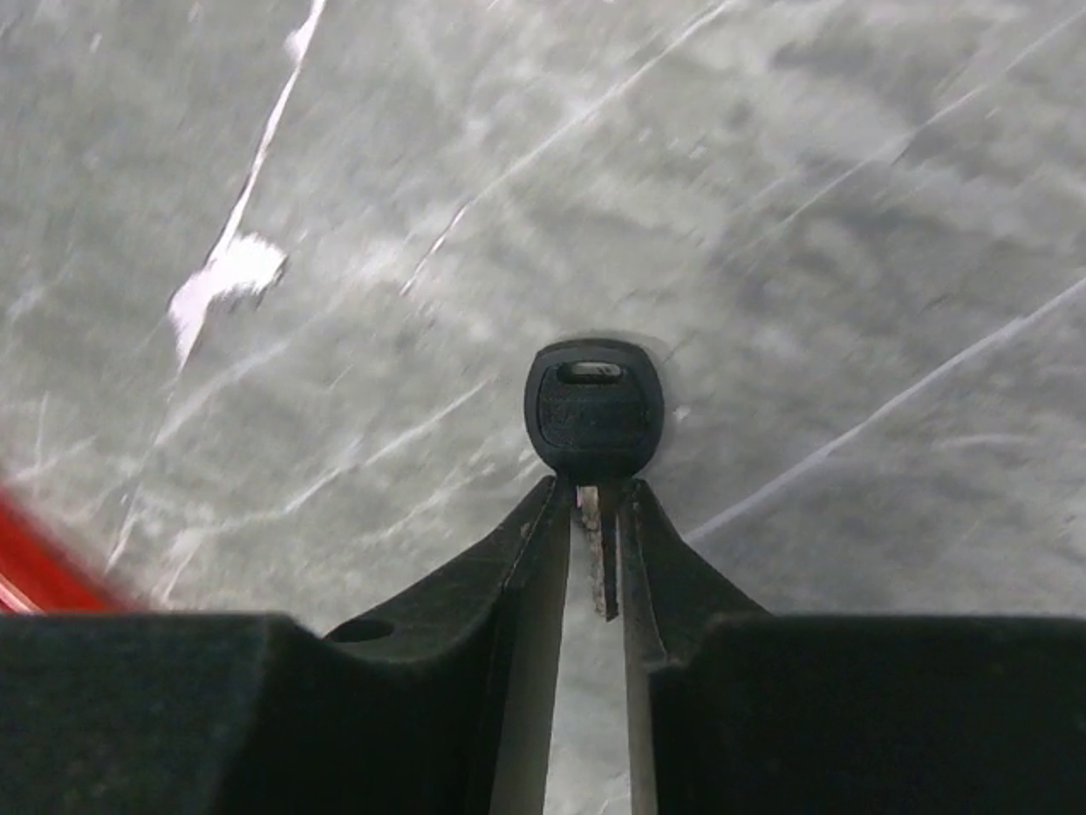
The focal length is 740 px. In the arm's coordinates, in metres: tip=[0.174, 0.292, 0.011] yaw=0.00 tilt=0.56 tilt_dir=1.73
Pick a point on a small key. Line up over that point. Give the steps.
Small key: at (595, 388)
Spot straight below the gripper: (595, 485)
Gap right in the image: about 0.001 m
Gap up in the image: about 0.023 m
Image right, in the arm's axes = (cos(yaw), sin(yaw)) = (cos(0.00), sin(0.00)) = (1.000, 0.000)
Image up, in the arm's axes = (-sin(yaw), cos(yaw)) = (0.000, 1.000)
Move = gap right * image right + gap up * image up = 0.001 * (1.000, 0.000) + 0.023 * (0.000, 1.000) = (0.001, 0.023) m
New position = tip + move = (0.174, 0.292) + (0.001, 0.023) = (0.175, 0.315) m
Length of the move = sqrt(0.001^2 + 0.023^2) = 0.023 m
Already lined up (within 0.02 m)? 0.023 >= 0.02, so no
